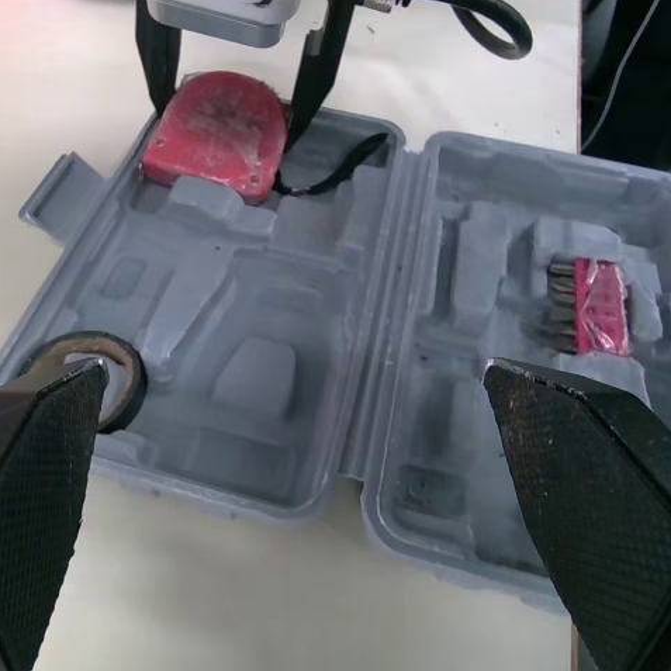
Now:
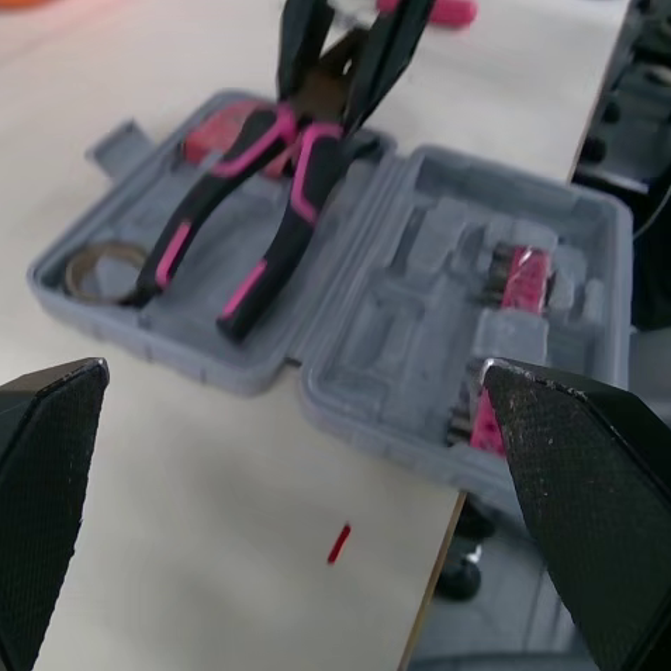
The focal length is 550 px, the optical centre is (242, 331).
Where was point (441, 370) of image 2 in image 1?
hidden
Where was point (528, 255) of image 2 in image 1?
[594, 270]
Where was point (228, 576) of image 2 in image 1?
out of view
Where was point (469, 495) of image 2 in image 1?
hidden
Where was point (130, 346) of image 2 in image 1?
[130, 488]
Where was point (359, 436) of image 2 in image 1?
[455, 578]
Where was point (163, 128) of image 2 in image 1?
[110, 147]
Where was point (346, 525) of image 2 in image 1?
out of view
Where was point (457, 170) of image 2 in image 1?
[483, 162]
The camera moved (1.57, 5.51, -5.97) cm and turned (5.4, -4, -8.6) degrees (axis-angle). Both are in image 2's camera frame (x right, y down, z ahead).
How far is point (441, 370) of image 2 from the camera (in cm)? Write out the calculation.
Same point in image 1: hidden, so can't triangulate
Depth by eye: about 23.4 cm
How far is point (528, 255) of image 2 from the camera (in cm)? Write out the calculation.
Same point in image 1: (594, 270)
Lens distortion: too large to triangulate
Depth by eye: about 26.6 cm
